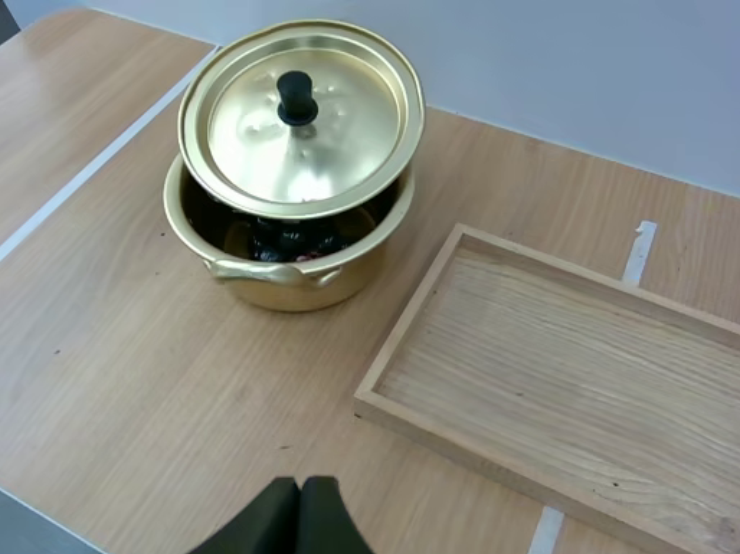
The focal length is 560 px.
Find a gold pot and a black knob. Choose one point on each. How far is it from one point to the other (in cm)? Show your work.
Gold pot: at (297, 287), depth ≈ 34.2 cm
Black knob: at (297, 111), depth ≈ 35.8 cm
Offset across the image ≈ 11.5 cm
Depth offset = 35.8 − 34.2 = 1.6 cm
Straight-line distance = √(offset across the image² + depth offset²) = √(11.5² + 1.6²) = 11.6 cm
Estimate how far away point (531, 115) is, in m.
0.48
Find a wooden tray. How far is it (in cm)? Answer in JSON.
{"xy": [658, 420], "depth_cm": 34.2}
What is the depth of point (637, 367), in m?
0.36
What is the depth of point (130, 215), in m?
0.46
